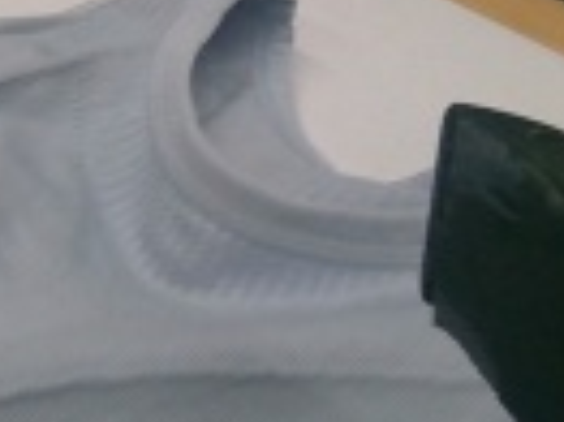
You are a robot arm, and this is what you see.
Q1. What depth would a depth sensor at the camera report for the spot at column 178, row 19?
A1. about 30.4 cm

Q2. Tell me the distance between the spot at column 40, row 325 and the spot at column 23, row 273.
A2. about 1.7 cm

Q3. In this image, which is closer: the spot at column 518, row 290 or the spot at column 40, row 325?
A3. the spot at column 518, row 290

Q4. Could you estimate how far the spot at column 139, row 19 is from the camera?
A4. about 30.7 cm

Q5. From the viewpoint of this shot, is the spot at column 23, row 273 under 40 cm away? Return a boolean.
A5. true

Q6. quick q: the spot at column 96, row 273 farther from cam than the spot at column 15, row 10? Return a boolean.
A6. false

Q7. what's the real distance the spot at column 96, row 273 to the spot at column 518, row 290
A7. about 14.4 cm

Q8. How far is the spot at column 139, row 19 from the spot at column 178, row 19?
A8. about 1.4 cm

